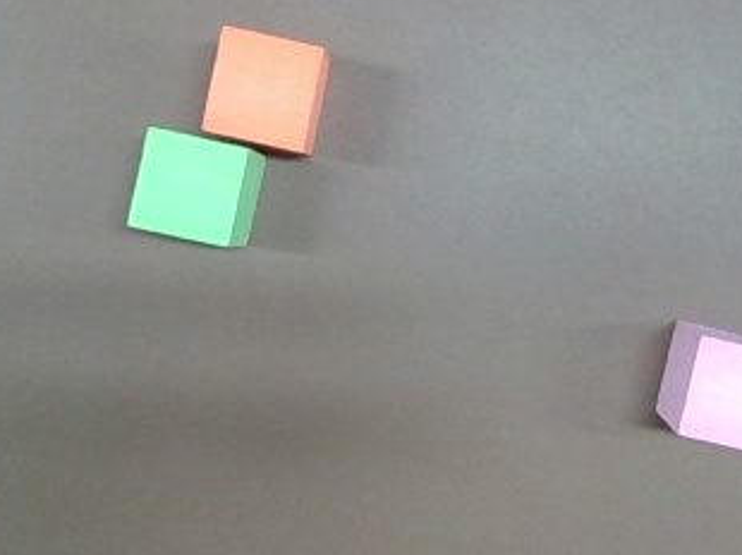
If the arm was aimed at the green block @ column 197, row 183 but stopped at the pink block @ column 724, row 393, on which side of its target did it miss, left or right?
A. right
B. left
A
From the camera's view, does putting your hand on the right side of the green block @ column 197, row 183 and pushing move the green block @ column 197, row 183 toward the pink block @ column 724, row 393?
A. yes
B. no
B
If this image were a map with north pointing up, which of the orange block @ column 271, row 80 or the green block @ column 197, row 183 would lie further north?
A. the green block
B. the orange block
B
